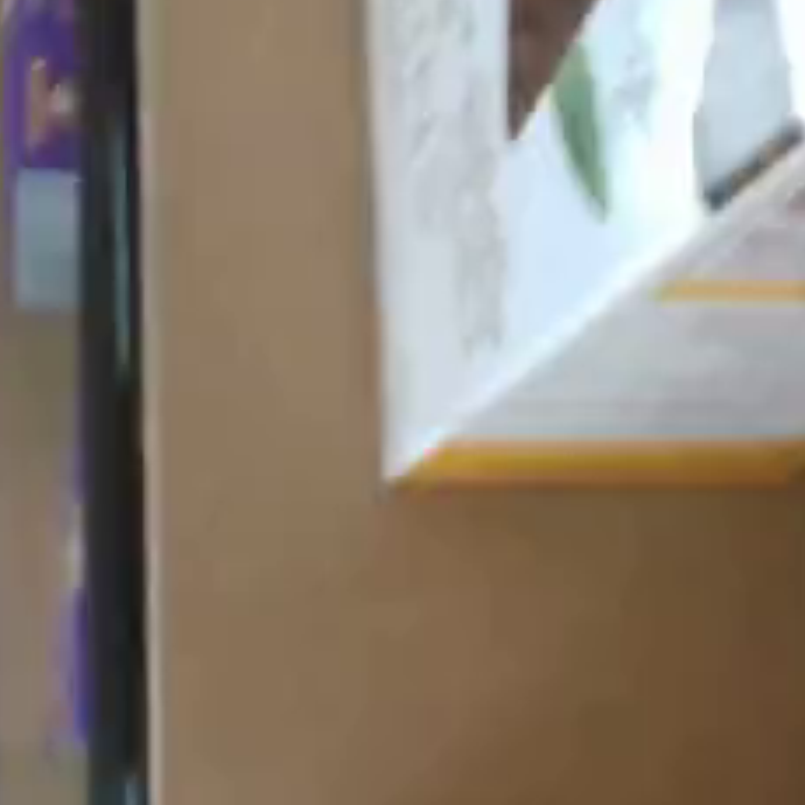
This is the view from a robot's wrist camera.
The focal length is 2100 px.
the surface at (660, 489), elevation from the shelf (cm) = 0.0
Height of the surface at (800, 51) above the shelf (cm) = 13.1
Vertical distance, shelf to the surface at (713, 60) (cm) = 11.7
